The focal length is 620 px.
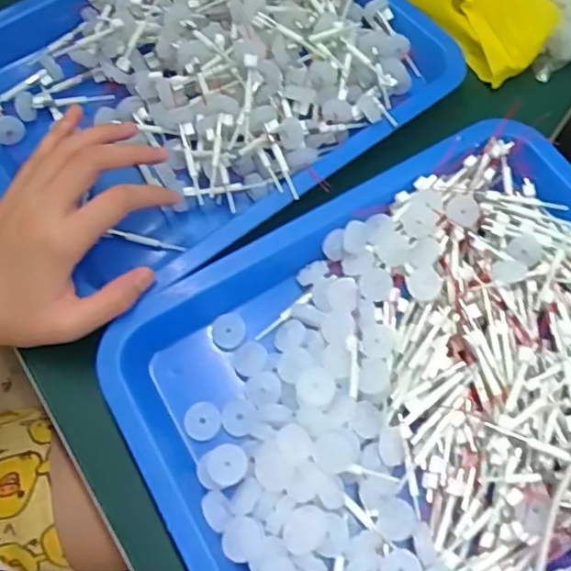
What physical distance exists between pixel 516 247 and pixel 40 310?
29.3 centimetres

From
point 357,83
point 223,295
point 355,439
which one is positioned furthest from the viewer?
point 357,83

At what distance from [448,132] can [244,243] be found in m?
0.168

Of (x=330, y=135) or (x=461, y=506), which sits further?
(x=330, y=135)

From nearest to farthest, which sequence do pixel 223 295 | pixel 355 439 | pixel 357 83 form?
pixel 355 439 → pixel 223 295 → pixel 357 83

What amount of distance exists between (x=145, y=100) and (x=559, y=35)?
12.80 inches

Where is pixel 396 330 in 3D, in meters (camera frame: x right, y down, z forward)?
(0.069, 0.028, 0.392)

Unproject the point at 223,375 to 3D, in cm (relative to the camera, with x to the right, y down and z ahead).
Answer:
(-3.7, 5.4, 38.6)

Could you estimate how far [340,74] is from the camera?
428 millimetres

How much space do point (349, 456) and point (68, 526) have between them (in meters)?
0.270

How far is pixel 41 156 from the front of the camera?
14.64 inches

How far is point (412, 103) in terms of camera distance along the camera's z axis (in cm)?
43.7

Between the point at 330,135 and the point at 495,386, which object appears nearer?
the point at 495,386

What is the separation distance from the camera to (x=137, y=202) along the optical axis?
1.211ft

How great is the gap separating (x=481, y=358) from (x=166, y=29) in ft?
1.036

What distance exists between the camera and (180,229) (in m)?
0.432

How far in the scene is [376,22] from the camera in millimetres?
479

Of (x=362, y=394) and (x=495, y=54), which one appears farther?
(x=495, y=54)

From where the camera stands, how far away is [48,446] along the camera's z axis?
0.511 meters

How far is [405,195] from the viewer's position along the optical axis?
1.350 feet

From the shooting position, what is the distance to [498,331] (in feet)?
1.236

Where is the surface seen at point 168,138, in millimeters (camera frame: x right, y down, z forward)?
(-82, -104, 433)

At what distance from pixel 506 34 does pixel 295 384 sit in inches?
12.52
